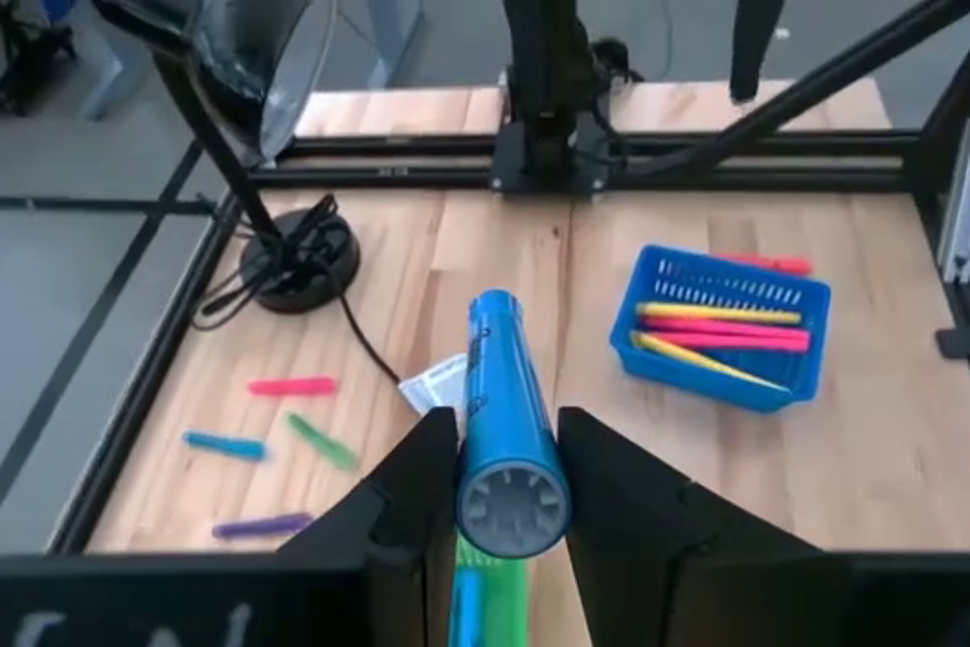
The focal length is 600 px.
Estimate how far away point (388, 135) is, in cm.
72.4
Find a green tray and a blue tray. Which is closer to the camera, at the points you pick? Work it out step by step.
Green tray: at (507, 581), depth ≈ 43.9 cm
Blue tray: at (678, 276), depth ≈ 53.2 cm
Comparison: 43.9 < 53.2
Closer to the camera: green tray
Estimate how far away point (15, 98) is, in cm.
245.0
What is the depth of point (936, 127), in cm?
53.0
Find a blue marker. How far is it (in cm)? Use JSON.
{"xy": [511, 495], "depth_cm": 8.9}
